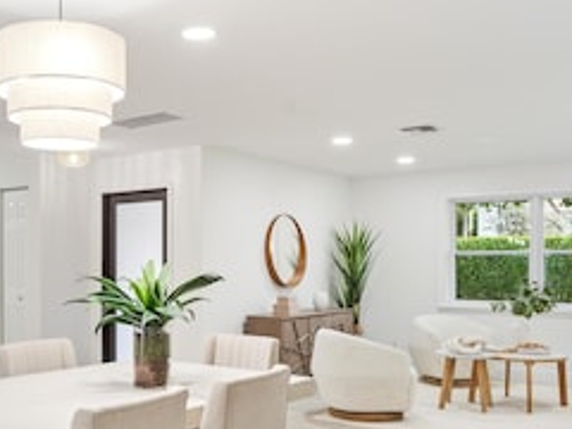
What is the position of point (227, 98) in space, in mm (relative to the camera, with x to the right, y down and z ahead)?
(-392, -729, 5184)

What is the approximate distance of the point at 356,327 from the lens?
8.91 metres

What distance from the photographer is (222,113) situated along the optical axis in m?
5.63

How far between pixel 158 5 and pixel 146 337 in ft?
4.57

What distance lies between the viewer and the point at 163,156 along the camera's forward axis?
7.22 meters

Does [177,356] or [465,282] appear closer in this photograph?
[177,356]

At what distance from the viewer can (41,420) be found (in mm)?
2514

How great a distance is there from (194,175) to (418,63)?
2.98 metres

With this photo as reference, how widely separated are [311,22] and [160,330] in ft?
5.02

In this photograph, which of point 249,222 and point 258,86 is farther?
point 249,222

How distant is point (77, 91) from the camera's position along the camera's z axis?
282 cm

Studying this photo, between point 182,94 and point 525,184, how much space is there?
4.80m

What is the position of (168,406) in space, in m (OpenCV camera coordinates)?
(-0.35, 0.57, 2.29)

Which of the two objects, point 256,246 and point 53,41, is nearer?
point 53,41

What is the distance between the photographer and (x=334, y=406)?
20.4 feet

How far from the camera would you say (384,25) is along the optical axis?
3.81m

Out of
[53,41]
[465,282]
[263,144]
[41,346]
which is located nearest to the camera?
[53,41]

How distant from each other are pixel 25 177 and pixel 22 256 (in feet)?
2.66

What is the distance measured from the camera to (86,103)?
2846 mm

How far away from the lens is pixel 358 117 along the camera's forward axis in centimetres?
597

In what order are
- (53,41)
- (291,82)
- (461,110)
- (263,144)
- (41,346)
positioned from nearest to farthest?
(53,41) → (41,346) → (291,82) → (461,110) → (263,144)

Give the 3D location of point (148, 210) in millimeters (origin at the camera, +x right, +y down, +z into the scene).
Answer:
(-1291, -32, 7368)

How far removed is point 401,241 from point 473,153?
5.72ft
